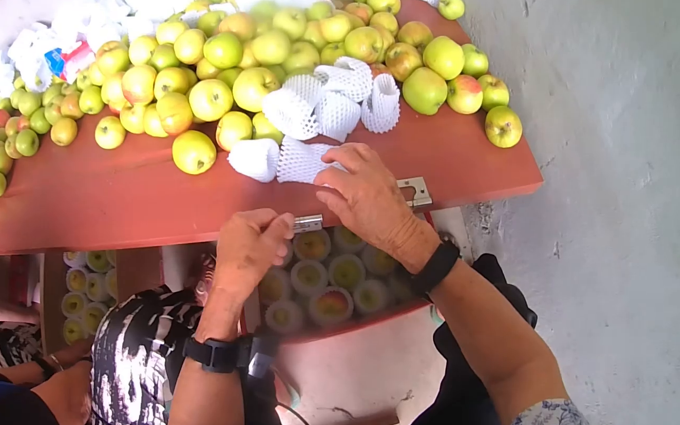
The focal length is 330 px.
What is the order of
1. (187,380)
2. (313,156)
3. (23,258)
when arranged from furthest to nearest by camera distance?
(23,258)
(313,156)
(187,380)

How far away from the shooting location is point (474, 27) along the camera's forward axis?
586mm

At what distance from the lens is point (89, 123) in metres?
0.521

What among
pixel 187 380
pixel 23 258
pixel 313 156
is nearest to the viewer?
pixel 187 380

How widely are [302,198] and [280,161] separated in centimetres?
6.5

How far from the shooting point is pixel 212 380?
0.282 meters

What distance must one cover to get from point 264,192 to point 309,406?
1.908 feet

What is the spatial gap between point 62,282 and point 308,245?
0.683 m

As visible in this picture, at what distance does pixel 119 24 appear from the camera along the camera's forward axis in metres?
0.536

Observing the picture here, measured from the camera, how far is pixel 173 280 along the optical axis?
81.2cm

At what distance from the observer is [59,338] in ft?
1.853

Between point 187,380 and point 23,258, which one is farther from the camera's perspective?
point 23,258

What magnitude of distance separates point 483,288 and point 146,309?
1.451ft

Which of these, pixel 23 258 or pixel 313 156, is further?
pixel 23 258

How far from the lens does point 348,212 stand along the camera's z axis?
35.3 cm

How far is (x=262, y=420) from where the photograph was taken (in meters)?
0.356

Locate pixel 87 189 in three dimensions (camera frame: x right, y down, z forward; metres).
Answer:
(-0.463, -0.034, 0.464)

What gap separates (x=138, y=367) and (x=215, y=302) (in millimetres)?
200

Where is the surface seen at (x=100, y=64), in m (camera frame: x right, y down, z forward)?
(-0.449, -0.281, 0.444)

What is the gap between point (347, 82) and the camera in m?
0.434

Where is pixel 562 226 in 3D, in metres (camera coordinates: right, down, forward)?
(0.387, 0.032, 0.460)

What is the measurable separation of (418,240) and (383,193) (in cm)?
6.2
